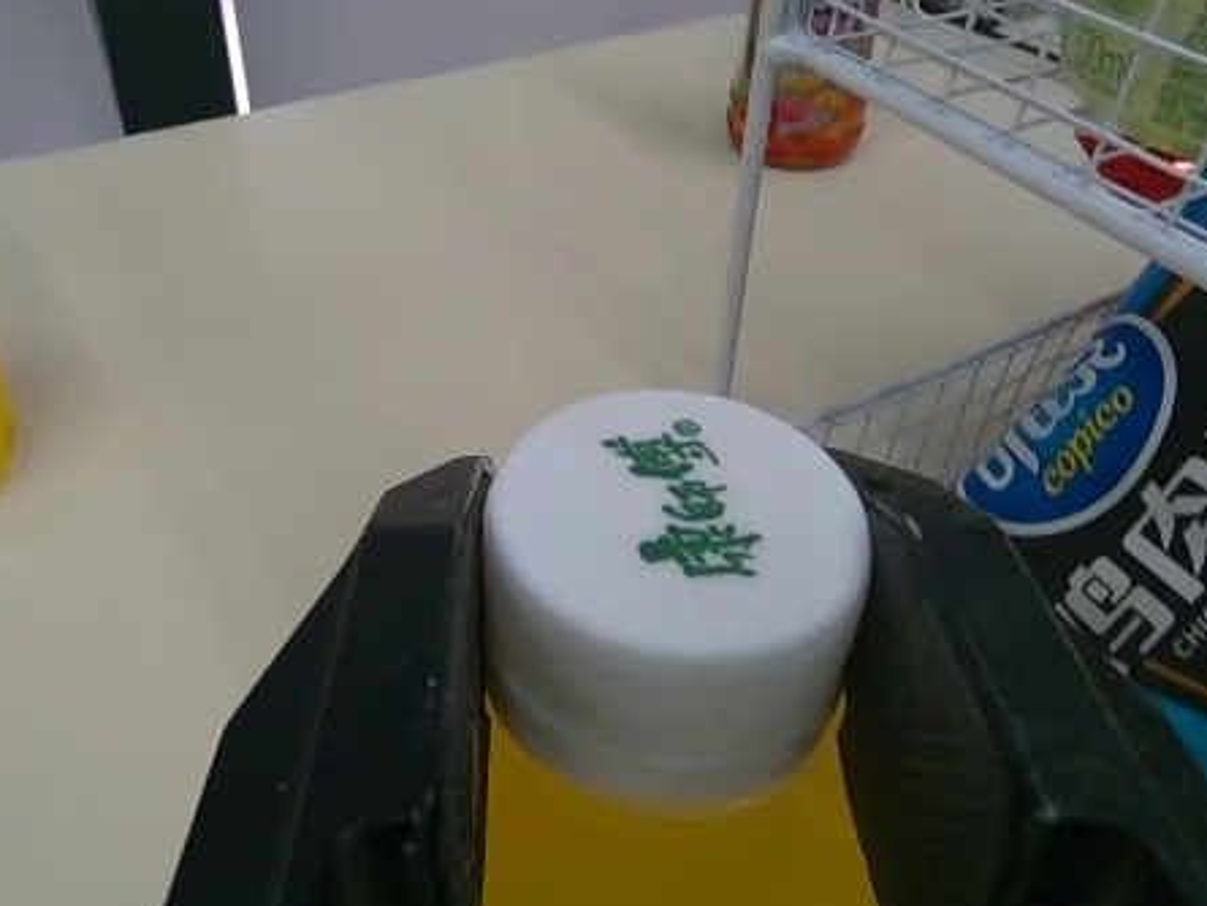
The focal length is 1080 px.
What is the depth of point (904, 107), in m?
0.16
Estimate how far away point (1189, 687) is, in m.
0.18
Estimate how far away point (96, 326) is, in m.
0.37
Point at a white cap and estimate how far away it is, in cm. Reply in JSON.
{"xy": [676, 552], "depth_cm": 8.0}
